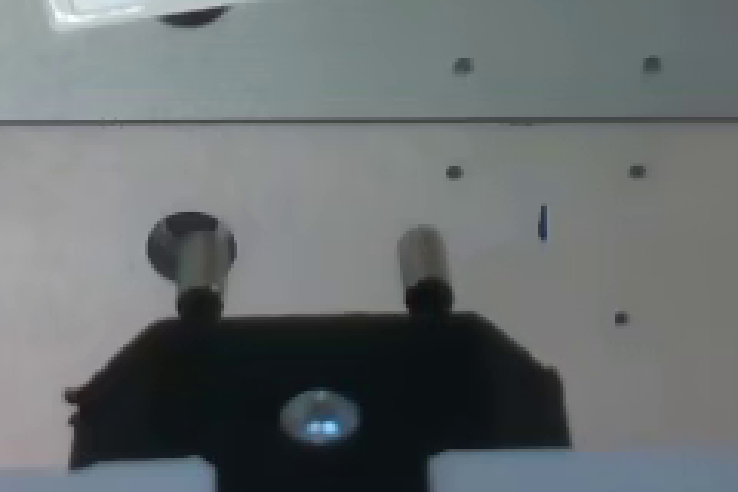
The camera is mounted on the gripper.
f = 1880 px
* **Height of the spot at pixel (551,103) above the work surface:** 0.0cm
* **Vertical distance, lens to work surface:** 31.0cm
